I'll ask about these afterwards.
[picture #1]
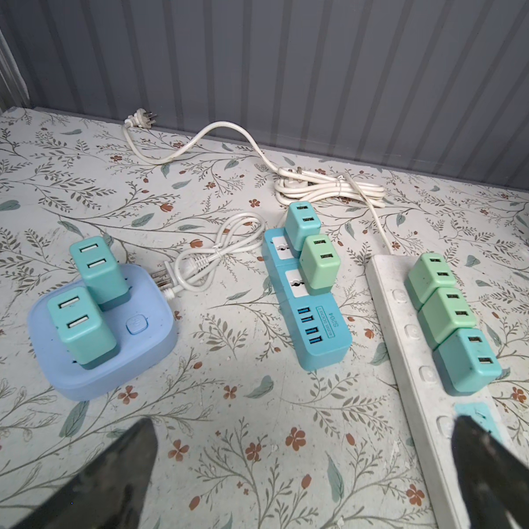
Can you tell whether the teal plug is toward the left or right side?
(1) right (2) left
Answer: 2
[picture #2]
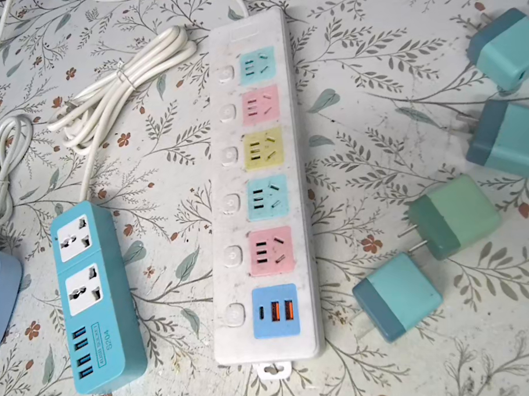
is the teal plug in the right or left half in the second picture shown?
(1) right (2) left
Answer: 1
